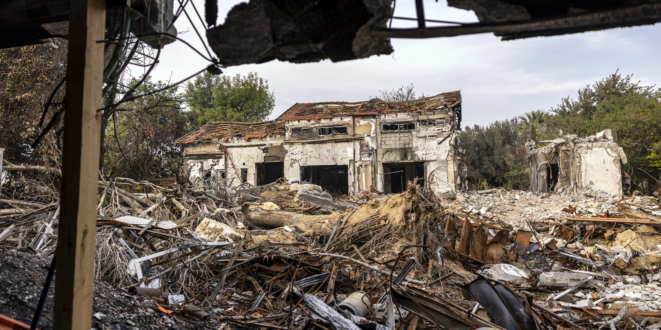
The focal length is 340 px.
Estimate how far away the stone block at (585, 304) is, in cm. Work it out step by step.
Opposite edges: (575, 304), (595, 306)
Real size ≈ 26.1 cm
Size in the image = √((595 - 575)² + (306 - 304)²) = 20 px
Distance = focal length · real size / size in the image = 340 · 26.1 / 20 = 443.7 cm
